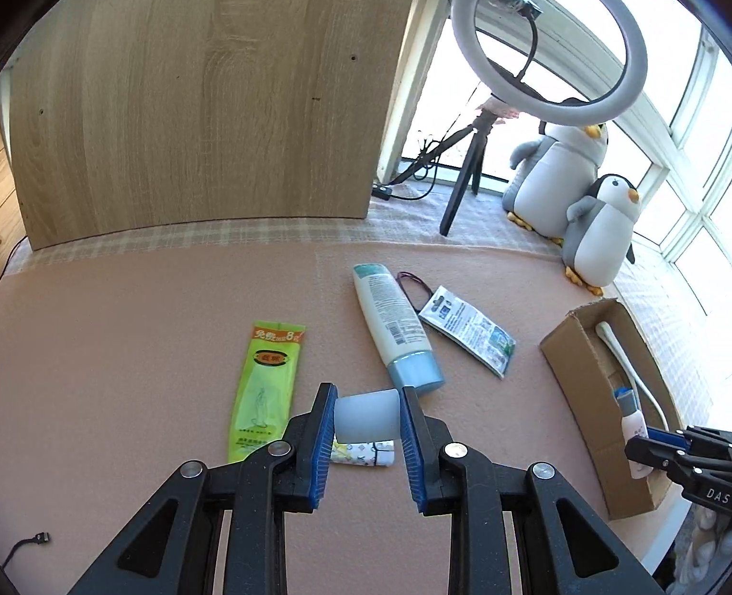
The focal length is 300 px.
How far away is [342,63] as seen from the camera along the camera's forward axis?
0.245m

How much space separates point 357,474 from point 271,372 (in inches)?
3.97

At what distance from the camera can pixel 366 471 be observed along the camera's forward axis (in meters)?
0.190

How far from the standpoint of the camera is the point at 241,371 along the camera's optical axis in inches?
8.64

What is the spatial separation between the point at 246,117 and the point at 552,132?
48.5 centimetres

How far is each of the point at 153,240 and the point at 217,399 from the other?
229 mm

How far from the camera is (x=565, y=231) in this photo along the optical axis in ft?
1.502

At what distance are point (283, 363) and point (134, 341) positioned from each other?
0.150 m

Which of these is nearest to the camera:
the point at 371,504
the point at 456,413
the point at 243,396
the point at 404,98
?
the point at 371,504

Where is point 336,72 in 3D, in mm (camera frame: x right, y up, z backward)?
(-32, 245, -251)

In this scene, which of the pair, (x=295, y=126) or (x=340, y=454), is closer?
(x=340, y=454)

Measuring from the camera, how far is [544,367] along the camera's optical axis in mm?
287

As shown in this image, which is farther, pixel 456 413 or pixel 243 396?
pixel 456 413

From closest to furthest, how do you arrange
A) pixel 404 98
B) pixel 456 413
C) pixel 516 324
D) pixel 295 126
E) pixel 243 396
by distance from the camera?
pixel 243 396, pixel 456 413, pixel 295 126, pixel 516 324, pixel 404 98

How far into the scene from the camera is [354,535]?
15.6 centimetres

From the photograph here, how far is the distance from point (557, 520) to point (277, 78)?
370 millimetres

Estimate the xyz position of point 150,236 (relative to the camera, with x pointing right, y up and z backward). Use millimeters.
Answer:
(-268, 81, -292)

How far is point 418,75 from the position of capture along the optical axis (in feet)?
1.067

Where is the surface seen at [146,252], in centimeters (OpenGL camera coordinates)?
(-25.9, 5.7, -27.5)

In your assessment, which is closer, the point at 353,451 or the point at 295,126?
the point at 353,451

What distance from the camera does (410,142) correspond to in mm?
429

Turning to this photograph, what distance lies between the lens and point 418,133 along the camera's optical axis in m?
0.411

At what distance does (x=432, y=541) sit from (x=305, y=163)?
0.390 meters
